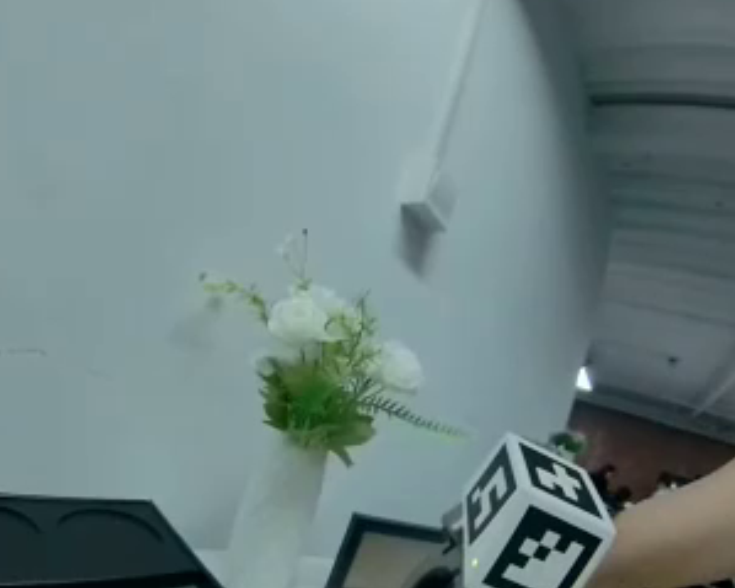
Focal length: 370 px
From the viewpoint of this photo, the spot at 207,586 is 184 mm away.
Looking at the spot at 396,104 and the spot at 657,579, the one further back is the spot at 396,104.
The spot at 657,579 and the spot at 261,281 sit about 445 mm from each other.
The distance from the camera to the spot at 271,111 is 432 mm.
